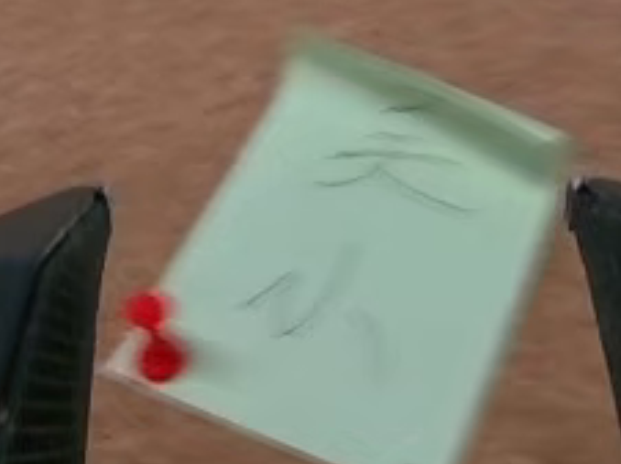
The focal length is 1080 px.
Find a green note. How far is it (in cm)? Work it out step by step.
Position in the image: (358, 262)
Opposite edges: (211, 202), (513, 326)
Size in the image = √((513 − 211)² + (326 − 202)²) = 326 px
Actual size ≈ 5.3 cm
Depth = focal length × actual size / size in the image = 1080 × 5.3 / 326 = 17.6 cm
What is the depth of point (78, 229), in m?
0.09
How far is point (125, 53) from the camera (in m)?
0.21
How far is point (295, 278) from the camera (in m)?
0.17
